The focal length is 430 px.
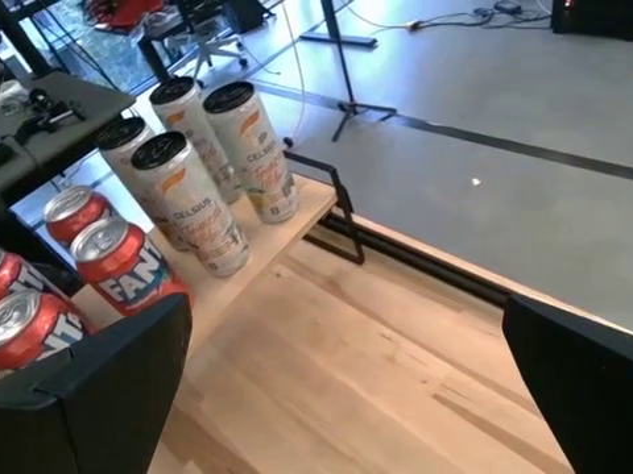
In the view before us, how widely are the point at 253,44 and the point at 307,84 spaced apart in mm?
1095

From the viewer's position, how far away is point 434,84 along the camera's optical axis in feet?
8.273

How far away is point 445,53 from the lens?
2740 millimetres

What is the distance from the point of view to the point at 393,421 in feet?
1.519

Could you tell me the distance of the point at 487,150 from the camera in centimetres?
200.5

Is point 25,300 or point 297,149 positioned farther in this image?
point 297,149

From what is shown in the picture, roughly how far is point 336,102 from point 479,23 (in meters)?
1.168

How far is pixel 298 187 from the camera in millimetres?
544

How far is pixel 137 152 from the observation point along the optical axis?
0.389 meters

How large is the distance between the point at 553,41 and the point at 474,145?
3.389 ft

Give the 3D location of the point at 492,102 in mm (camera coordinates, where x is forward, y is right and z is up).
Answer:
(2254, 933, 716)

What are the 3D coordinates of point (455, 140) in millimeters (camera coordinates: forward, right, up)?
(2123, 692, 482)

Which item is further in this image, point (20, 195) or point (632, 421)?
point (20, 195)

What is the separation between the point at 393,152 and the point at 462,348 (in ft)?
5.919

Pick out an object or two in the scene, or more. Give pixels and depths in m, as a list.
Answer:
- reds [115,265]: 0.361 m

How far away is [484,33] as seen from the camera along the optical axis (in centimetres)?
276.7

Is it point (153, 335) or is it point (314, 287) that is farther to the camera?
point (314, 287)

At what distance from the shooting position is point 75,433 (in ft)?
0.202
